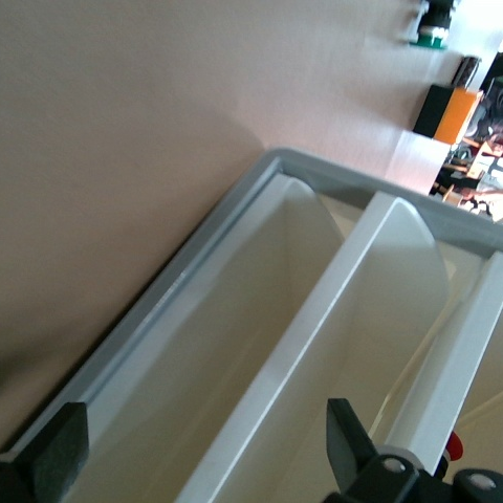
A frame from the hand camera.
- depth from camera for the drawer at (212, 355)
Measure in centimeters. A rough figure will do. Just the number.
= 23
